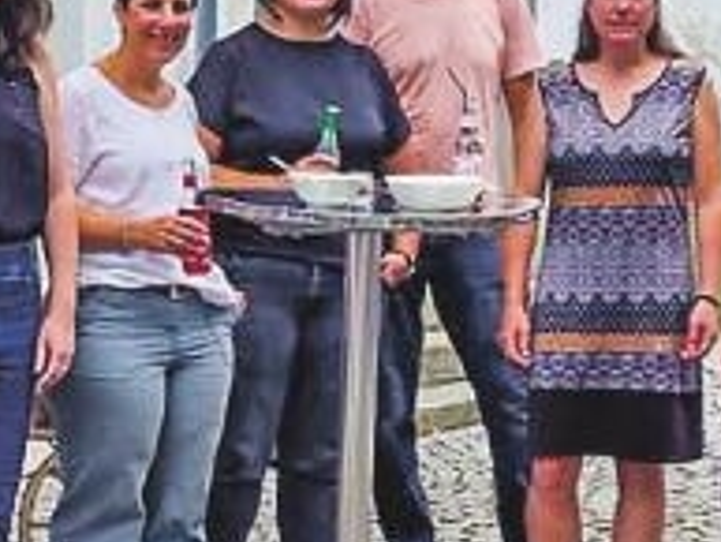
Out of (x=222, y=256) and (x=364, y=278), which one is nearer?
(x=364, y=278)

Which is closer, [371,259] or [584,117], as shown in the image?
[371,259]

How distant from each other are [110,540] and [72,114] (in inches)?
34.1

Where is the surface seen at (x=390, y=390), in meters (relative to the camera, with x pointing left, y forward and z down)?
(-0.07, 7.13, 0.28)

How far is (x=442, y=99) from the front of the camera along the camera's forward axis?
6899mm

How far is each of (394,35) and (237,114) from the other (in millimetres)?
673

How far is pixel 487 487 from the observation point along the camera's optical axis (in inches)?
381

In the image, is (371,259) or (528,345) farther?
(528,345)

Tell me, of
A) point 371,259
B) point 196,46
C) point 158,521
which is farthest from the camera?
point 196,46

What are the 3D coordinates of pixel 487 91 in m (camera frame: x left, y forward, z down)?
(-0.29, 6.99, -0.41)

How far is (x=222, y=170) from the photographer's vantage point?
635 centimetres

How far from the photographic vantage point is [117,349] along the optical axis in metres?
6.00

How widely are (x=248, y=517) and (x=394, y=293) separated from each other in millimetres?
633

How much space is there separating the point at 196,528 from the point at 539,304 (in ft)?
3.04

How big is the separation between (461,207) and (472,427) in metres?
6.04

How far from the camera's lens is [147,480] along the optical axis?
6.24 meters

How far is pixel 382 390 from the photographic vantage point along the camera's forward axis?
7102 millimetres

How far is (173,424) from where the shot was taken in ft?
20.2

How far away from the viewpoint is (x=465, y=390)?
11.3m

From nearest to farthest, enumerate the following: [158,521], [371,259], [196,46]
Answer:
[371,259] → [158,521] → [196,46]

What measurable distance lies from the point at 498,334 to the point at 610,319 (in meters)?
0.53

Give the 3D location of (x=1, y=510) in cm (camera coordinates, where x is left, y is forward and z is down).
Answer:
(69, 580, 46)

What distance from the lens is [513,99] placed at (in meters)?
7.03
